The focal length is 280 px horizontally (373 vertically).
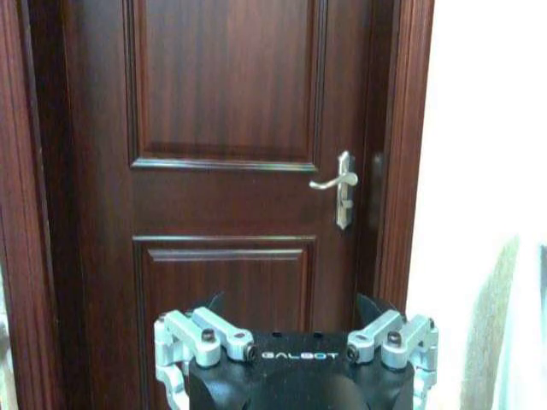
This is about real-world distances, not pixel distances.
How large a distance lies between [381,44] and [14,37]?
29.06 inches

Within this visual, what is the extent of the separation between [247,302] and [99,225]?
392 mm

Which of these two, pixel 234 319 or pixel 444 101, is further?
pixel 234 319

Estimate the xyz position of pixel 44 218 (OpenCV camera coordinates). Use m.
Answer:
(-0.476, 0.019, 0.567)

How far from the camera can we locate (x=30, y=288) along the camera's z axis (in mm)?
578

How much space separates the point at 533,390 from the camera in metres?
0.751

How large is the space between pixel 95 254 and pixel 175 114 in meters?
0.326

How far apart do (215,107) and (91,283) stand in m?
0.451

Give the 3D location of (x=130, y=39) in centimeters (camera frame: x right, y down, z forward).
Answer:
(-33.1, -28.2, 62.6)

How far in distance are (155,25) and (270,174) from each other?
1.198 feet

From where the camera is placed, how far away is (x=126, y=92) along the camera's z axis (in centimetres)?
64.0

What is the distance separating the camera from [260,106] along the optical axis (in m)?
0.678

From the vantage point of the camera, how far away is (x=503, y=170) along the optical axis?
2.183 ft

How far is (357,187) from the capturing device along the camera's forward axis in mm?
719

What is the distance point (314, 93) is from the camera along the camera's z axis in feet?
2.256

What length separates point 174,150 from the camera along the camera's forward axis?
669 mm

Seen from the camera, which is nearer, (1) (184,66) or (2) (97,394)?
(1) (184,66)

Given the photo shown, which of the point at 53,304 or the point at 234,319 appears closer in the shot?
the point at 53,304

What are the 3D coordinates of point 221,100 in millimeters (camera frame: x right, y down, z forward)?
(-132, -190, 666)

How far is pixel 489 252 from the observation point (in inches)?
27.16

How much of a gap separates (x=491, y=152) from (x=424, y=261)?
248 millimetres
